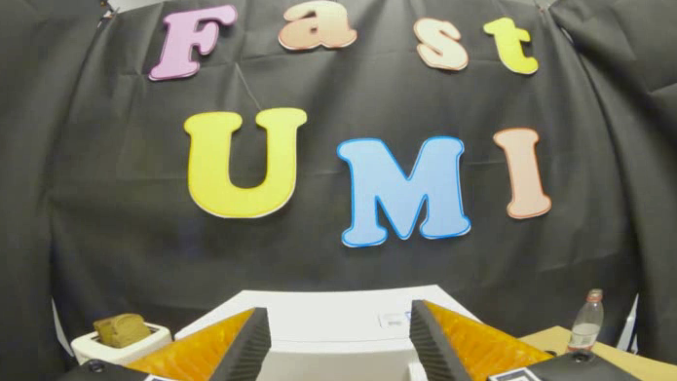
<question>I want to know how far the spot at (x=232, y=295) is from the white toaster near (x=137, y=349). (Unit: cm) A rough figure will do. Just the number.</question>
<answer>33</answer>
<question>Taking the white toaster near (x=137, y=349) as the reference, how far behind it is the spot at (x=232, y=295) in depth (cm)? A rough figure will do. Just the number.</question>
<answer>31</answer>
<question>Determine whether the spot at (x=251, y=167) is located at a distance greater than 35 centimeters from the camera. Return a boolean.</question>
<answer>True</answer>
<question>Tell me how far into the scene the spot at (x=467, y=190) sits, measured from the camera. (Unit: cm) A rough figure will do. Just the number.</question>
<answer>84</answer>
<question>Is the spot at (x=450, y=273) at less than 200 centimeters from the camera? Return a boolean.</question>
<answer>True</answer>
<question>Camera-to-spot at (x=589, y=66) range (cm)? A rough figure will do. Just the number.</question>
<answer>89</answer>
